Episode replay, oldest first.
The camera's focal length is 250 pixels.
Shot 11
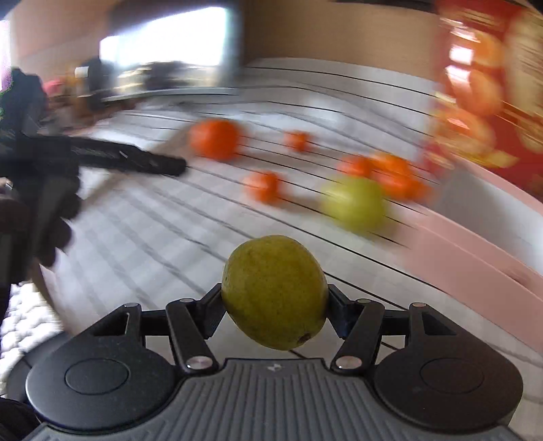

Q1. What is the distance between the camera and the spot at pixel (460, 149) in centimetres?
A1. 28.8 centimetres.

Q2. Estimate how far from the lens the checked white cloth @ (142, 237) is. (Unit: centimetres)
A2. 25.9 centimetres.

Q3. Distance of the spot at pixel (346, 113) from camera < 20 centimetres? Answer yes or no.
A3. No.

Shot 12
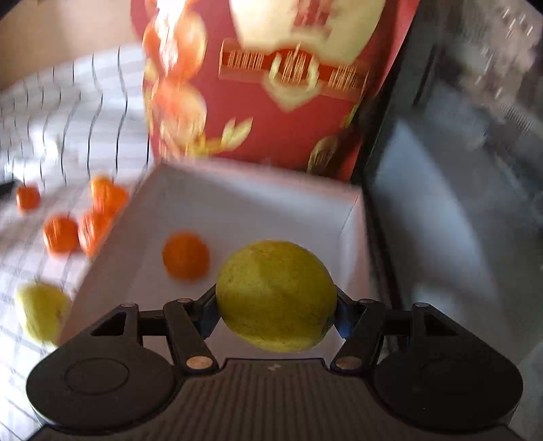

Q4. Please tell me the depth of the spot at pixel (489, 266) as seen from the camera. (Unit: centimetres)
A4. 10.6 centimetres.

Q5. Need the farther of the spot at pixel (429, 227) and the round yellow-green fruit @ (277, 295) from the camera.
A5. The spot at pixel (429, 227).

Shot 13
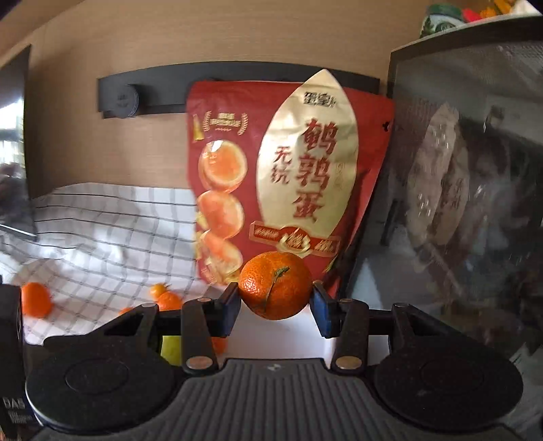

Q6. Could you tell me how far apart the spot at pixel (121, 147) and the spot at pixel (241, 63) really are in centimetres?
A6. 28.2 centimetres.

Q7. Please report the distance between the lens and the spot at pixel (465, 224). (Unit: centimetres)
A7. 16.9 centimetres.

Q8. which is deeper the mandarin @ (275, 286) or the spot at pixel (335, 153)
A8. The spot at pixel (335, 153).

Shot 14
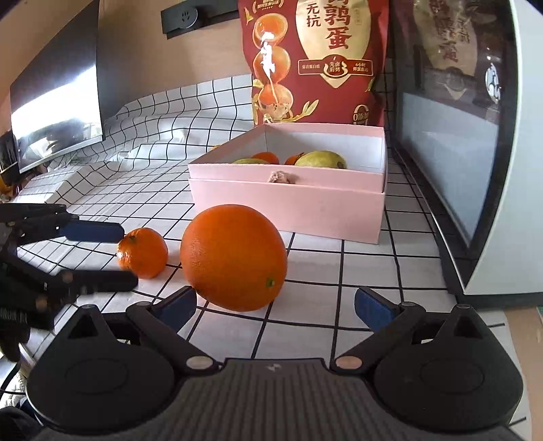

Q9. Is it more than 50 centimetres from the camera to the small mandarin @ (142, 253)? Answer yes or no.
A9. No.

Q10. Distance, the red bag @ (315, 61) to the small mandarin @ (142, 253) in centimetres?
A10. 35.9 centimetres.

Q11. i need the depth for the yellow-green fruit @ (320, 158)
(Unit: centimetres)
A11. 25.0 centimetres.

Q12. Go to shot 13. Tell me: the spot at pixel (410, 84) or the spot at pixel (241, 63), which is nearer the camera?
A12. The spot at pixel (410, 84).

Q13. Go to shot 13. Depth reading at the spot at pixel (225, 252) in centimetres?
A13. 37.6 centimetres.

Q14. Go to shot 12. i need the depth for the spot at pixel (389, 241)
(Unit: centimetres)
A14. 22.6 centimetres.

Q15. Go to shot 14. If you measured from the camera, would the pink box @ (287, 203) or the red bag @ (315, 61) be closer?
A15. The pink box.

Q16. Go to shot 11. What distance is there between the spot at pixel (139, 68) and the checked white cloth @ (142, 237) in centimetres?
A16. 66.9 centimetres.

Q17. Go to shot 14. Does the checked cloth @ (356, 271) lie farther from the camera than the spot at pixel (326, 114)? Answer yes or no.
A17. No.

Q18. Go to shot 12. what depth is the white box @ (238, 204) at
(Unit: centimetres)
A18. 24.5 centimetres.

